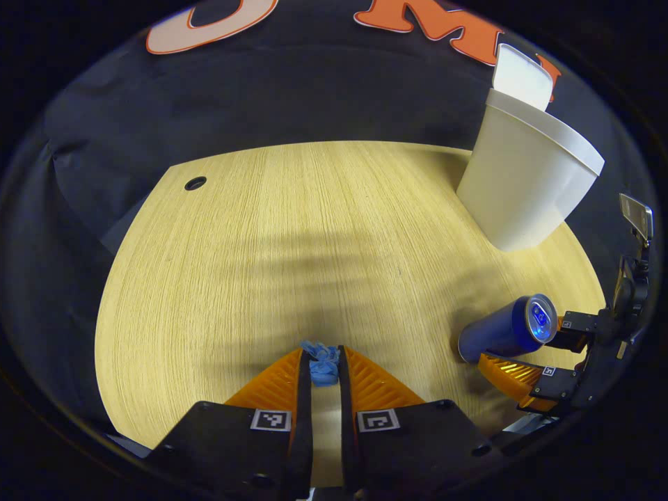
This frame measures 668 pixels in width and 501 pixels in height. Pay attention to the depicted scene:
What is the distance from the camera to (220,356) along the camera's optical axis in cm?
17.4

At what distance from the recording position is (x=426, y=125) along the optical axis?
1.460ft

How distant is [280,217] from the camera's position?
29.6 centimetres

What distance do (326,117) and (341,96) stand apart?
0.219ft

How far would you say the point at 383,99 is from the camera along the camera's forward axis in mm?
375

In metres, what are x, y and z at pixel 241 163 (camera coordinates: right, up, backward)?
(-0.183, 0.200, -0.391)

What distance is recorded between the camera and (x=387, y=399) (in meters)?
0.067

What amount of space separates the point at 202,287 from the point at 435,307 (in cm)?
26.0

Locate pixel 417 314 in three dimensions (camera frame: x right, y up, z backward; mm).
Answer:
(87, -75, -211)

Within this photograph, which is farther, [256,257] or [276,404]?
[256,257]

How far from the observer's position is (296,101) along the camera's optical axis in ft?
1.146

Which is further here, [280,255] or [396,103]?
[396,103]

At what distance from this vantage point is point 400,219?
299mm

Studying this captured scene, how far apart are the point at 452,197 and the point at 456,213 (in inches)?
2.00

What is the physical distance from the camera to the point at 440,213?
310 mm

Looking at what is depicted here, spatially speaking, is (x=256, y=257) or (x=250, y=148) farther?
(x=250, y=148)

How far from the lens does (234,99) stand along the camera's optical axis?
30.6cm

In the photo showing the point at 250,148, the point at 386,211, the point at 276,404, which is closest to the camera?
the point at 276,404

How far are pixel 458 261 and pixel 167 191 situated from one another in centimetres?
52.7

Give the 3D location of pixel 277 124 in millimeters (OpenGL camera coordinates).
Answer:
(-114, 302, -389)

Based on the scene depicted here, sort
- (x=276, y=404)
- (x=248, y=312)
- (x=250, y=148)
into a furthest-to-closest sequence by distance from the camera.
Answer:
1. (x=250, y=148)
2. (x=248, y=312)
3. (x=276, y=404)

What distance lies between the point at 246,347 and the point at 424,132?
0.619 m

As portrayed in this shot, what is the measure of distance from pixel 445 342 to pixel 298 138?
1.634ft
